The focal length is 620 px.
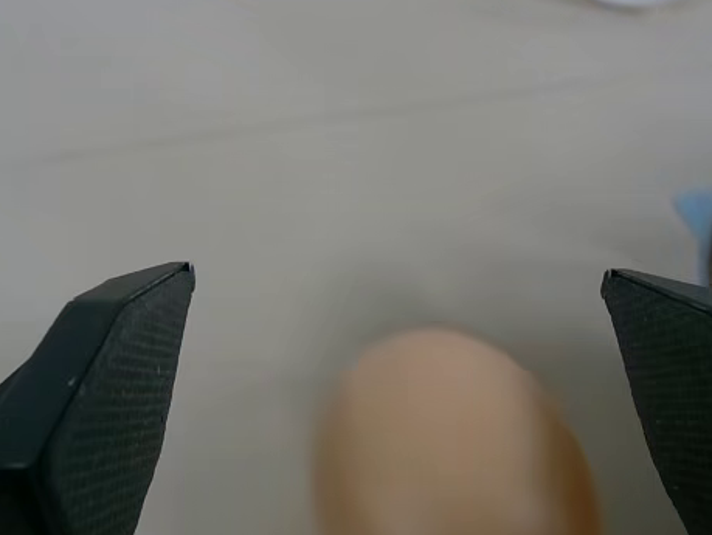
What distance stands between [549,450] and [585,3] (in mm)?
234

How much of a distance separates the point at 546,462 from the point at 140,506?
0.188 ft

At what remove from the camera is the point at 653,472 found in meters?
0.105

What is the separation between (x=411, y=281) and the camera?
141mm

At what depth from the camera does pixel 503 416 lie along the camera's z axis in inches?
3.69

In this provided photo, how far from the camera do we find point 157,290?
0.282 feet

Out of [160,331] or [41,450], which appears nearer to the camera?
[41,450]

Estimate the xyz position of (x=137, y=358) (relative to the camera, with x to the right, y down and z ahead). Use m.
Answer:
(-0.027, 0.012, 0.077)

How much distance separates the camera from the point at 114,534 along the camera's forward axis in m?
0.071

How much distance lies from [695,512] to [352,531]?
0.146 feet

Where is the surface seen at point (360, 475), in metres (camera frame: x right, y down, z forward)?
(0.001, 0.030, 0.089)

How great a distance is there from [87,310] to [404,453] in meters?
0.047

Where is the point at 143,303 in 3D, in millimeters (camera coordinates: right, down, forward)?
(-28, 5, 80)

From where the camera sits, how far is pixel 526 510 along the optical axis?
3.36 inches

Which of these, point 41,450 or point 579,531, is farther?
point 579,531

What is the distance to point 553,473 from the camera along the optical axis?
3.56 inches

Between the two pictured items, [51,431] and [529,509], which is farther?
[529,509]

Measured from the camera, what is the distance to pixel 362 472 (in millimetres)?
89

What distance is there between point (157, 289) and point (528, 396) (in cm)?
6.0

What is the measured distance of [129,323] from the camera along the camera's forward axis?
7.5 cm
